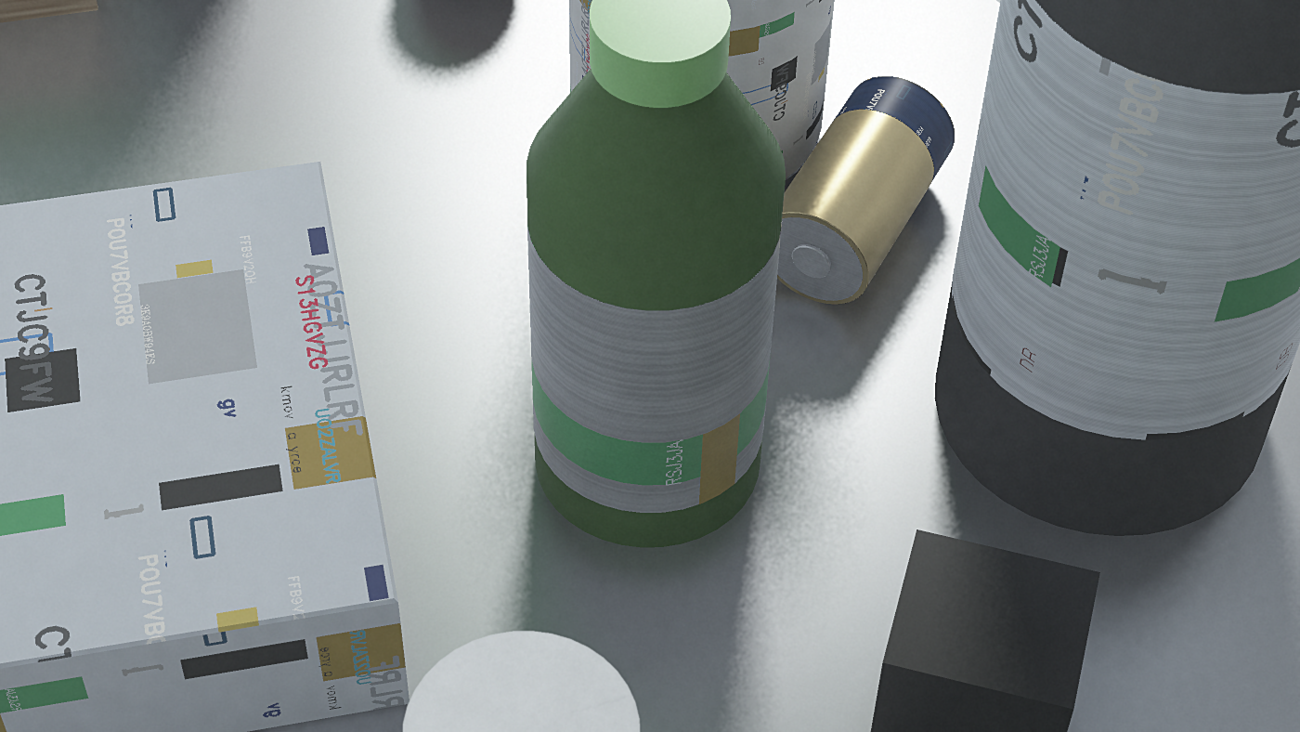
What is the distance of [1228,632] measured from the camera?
586 millimetres

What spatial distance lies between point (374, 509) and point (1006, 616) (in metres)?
0.147

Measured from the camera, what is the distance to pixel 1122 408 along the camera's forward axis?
0.565 m

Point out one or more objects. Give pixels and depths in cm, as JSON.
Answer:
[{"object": "battery", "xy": [861, 188], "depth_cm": 63.8}, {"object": "bottle", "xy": [653, 279], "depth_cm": 52.1}]

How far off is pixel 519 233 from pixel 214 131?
3.90 inches

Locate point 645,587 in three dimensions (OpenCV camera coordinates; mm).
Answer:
(-1, 55, 592)

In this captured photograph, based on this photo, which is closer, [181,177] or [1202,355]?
[1202,355]

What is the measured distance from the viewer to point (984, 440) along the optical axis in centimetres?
60.3

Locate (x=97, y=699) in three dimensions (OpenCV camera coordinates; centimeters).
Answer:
(-12.6, 7.6, 53.9)

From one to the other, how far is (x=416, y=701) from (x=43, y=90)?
446mm

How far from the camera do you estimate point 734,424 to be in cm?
57.4

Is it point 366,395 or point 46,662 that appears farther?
point 366,395

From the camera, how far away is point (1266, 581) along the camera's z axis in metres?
0.596

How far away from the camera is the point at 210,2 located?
0.728 meters

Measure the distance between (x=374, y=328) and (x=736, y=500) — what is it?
0.378 ft

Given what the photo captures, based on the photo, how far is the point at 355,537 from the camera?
0.545 metres

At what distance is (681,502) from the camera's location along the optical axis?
1.923 feet

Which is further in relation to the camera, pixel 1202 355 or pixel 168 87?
pixel 168 87
